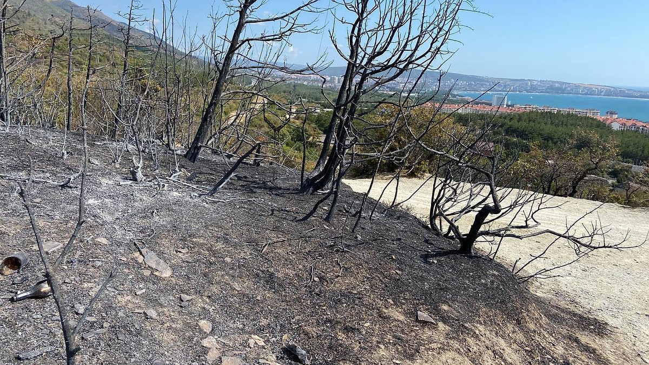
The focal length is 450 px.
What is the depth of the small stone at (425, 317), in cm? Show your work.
Edge pixels: (416, 318), (436, 322)
Physical span ≈ 13.6 cm
Span in pixels = sqrt((436 - 416)^2 + (322 - 318)^2) = 20 px
Distance = focal length * physical span / span in pixels = 450 * 13.6 / 20 = 306.0 cm
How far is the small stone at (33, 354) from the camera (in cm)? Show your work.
Edge pixels: (16, 358), (55, 348)
Physical span ≈ 16.9 cm
Span in pixels = sqrt((55 - 16)^2 + (358 - 348)^2) = 40 px
Distance = focal length * physical span / span in pixels = 450 * 16.9 / 40 = 190.1 cm
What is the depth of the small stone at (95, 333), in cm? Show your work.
Edge pixels: (81, 337), (106, 329)
Physical span ≈ 12.1 cm
Span in pixels = sqrt((106 - 81)^2 + (337 - 329)^2) = 26 px
Distance = focal length * physical span / span in pixels = 450 * 12.1 / 26 = 209.4 cm
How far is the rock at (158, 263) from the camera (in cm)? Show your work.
Edge pixels: (141, 251), (170, 275)
Physical span ≈ 24.5 cm
Span in pixels = sqrt((170 - 141)^2 + (275 - 251)^2) = 38 px
Distance = focal length * physical span / span in pixels = 450 * 24.5 / 38 = 290.1 cm
